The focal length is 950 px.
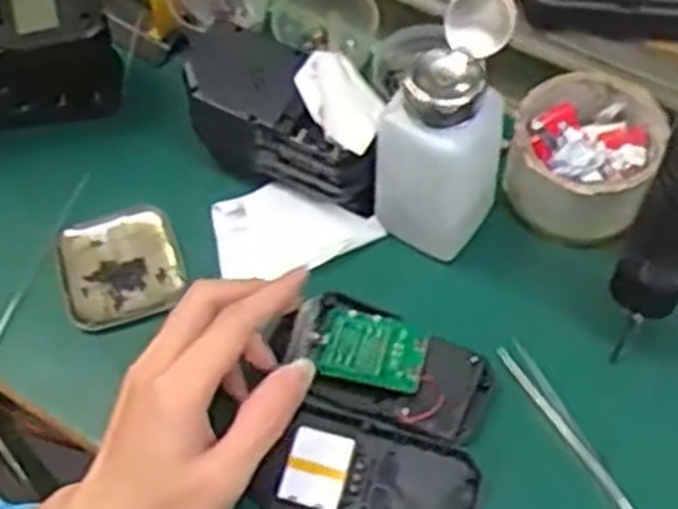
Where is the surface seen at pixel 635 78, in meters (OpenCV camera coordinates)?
(0.168, -0.100, 0.547)

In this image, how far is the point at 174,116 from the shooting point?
591 mm

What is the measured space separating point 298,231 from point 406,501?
6.67 inches

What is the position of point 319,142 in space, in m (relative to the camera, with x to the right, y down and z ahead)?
(-0.011, -0.061, 0.521)

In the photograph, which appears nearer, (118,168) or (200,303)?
(200,303)

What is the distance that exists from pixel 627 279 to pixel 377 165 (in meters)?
0.140

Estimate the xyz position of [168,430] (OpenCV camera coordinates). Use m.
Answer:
(-0.076, 0.079, 0.425)

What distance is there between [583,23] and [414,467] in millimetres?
279

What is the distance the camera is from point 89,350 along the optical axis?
0.526 meters

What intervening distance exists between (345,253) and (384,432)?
0.110 metres

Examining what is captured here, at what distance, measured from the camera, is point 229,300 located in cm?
45.8

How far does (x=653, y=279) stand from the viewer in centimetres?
46.3

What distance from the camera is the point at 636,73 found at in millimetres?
546

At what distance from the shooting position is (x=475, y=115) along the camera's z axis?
469mm

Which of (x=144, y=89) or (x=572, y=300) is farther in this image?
(x=144, y=89)

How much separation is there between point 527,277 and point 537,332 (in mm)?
33

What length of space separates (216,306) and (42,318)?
4.94 inches

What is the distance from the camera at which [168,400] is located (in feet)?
1.400

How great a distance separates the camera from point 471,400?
0.499m

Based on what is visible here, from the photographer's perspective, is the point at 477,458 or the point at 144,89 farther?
the point at 144,89

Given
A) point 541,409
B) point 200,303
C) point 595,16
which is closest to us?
point 200,303

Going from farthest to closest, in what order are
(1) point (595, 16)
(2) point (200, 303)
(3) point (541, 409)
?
(1) point (595, 16) → (3) point (541, 409) → (2) point (200, 303)

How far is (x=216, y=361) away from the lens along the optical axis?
43.8cm
